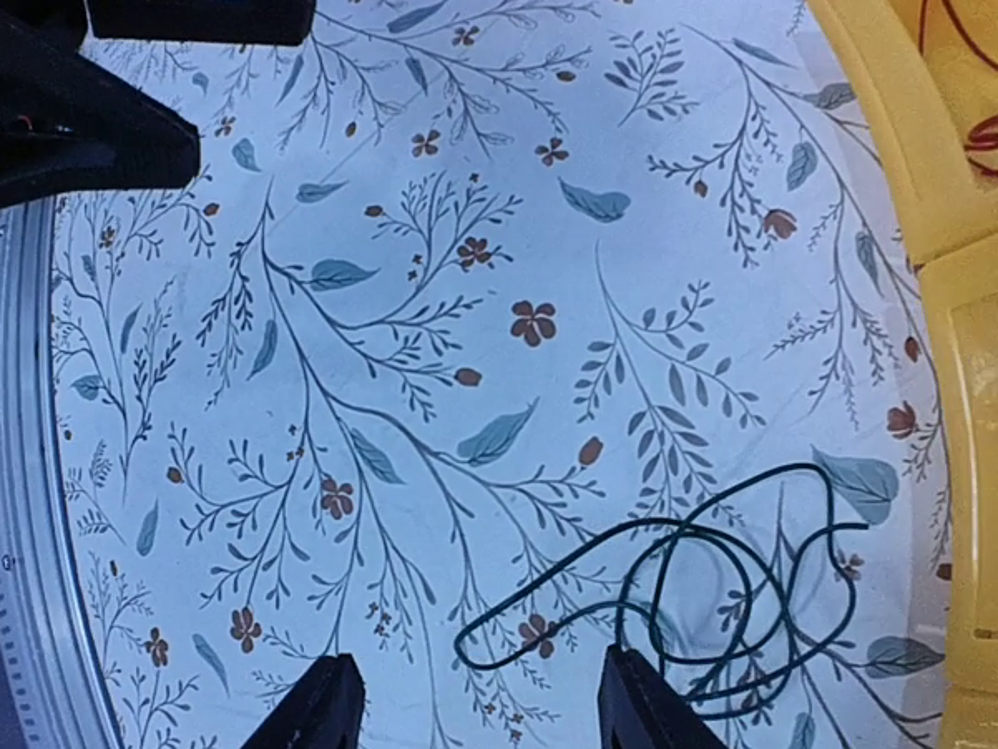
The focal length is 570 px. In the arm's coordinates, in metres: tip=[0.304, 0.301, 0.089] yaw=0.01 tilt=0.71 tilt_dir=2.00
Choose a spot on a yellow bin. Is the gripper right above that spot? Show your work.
Yellow bin: at (919, 85)
Where the gripper would land: (562, 600)
Gap right in the image ≈ 0.132 m
Gap up in the image ≈ 0.145 m
Image right, in the arm's axes = (cos(yaw), sin(yaw)) = (cos(0.01), sin(0.01)) = (1.000, 0.010)
Image up, in the arm's axes = (-sin(yaw), cos(yaw)) = (-0.010, 1.000)
Move = gap right × image right + gap up × image up = 0.132 × (1.000, 0.010) + 0.145 × (-0.010, 1.000) = (0.131, 0.146) m
Goal = tip + move = (0.304, 0.301) + (0.131, 0.146) = (0.435, 0.447) m
Length of the move = √(0.131² + 0.146²) = 0.196 m
Lined up (within 0.02 m)? 0.196 ≥ 0.02, so no
